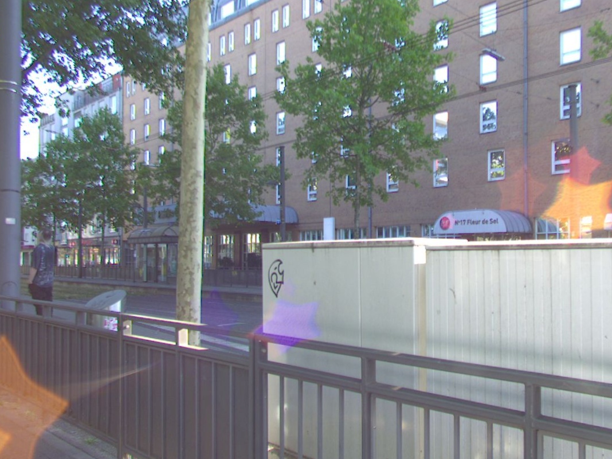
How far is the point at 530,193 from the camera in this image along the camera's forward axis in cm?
2979

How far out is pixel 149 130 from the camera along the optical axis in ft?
208

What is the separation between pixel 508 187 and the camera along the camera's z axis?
30.8 m

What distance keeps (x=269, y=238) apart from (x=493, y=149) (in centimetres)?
3088

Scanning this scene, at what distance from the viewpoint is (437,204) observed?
34.4 metres

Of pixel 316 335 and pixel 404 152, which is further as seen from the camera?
pixel 404 152

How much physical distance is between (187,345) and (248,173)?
67.7ft

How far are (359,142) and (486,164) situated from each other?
44.6 feet

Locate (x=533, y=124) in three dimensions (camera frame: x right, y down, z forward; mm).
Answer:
(12235, -5474, 29834)

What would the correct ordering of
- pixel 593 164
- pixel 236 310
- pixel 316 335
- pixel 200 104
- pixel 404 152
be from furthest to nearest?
1. pixel 593 164
2. pixel 404 152
3. pixel 236 310
4. pixel 316 335
5. pixel 200 104

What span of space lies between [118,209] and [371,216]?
53.7 ft

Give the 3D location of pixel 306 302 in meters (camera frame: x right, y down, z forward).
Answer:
(0.06, 2.42, 19.37)

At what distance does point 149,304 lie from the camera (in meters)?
22.7

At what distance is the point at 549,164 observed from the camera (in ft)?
95.3

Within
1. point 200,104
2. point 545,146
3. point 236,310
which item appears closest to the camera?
point 200,104

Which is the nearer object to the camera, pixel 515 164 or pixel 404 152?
pixel 404 152

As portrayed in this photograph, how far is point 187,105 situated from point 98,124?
39698 mm

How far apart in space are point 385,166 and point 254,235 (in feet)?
89.9

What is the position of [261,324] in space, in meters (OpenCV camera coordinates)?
(-1.08, 2.31, 14.35)

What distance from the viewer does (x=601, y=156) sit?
27008 millimetres

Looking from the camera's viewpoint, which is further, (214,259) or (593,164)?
(214,259)

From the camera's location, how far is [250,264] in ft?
154

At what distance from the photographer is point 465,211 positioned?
3288cm
